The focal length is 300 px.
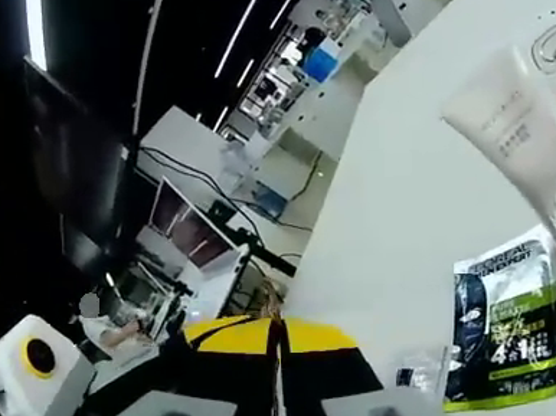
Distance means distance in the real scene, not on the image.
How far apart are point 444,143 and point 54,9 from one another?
2.646 metres

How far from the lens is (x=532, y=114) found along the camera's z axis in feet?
0.379

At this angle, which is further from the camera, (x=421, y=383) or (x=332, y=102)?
(x=332, y=102)

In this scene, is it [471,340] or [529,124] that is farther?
[471,340]

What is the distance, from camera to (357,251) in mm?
513

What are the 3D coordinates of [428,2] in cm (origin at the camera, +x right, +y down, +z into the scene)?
(109.3, -145.6, 160.6)

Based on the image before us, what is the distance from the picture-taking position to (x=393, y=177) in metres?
0.542

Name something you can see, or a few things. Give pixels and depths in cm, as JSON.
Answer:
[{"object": "dark-and-green flat pouch", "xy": [509, 324], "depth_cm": 18.8}, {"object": "white squeeze tube", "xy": [522, 160], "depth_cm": 13.1}]

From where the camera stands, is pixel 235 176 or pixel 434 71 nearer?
pixel 434 71

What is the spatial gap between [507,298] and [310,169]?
12.455 ft

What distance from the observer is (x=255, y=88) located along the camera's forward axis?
204.99 inches

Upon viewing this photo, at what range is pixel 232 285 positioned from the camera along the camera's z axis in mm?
630

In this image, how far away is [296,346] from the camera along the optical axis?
87 millimetres

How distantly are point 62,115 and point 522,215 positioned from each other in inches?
30.25

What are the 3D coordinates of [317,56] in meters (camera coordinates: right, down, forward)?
(0.376, -1.420, 2.590)

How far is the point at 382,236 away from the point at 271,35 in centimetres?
557.5

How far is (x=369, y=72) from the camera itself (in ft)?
8.870

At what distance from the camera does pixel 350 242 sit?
1.821ft
